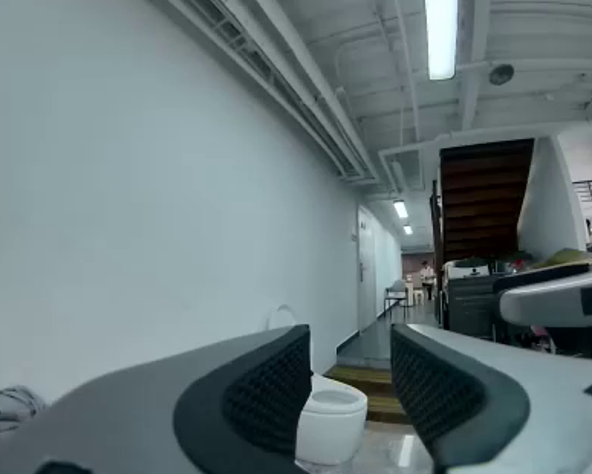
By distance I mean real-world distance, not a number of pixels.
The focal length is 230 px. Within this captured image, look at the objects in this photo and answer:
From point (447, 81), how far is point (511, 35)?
72.1cm

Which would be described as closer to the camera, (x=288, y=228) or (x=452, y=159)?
(x=288, y=228)

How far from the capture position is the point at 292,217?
2027mm

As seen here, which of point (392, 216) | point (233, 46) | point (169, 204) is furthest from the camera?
point (392, 216)

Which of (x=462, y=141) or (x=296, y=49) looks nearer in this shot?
(x=296, y=49)

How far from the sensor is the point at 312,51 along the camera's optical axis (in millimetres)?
1504

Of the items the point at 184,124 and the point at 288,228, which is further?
the point at 288,228

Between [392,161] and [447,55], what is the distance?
62.89 inches

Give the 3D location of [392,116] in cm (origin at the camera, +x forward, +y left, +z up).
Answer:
(213.7, -99.9, 130.3)

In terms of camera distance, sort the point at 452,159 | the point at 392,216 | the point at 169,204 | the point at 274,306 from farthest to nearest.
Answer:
the point at 392,216, the point at 452,159, the point at 274,306, the point at 169,204

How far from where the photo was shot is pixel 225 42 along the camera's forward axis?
1173mm

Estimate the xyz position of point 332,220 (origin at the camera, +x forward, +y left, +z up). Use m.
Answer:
(2.776, -0.438, 0.193)

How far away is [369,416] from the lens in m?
1.627

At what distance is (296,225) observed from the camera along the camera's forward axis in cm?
205.9

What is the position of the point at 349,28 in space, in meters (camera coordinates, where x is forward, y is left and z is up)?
(1.258, -0.310, 1.505)

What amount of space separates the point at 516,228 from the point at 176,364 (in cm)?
450.6

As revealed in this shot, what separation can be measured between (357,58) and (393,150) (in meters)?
1.123

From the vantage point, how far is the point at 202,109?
1.233m

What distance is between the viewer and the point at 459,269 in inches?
98.66

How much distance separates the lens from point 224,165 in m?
1.390

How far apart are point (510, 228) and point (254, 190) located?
12.923ft

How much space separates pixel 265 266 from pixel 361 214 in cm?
259.9

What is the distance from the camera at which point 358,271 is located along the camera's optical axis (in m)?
3.521
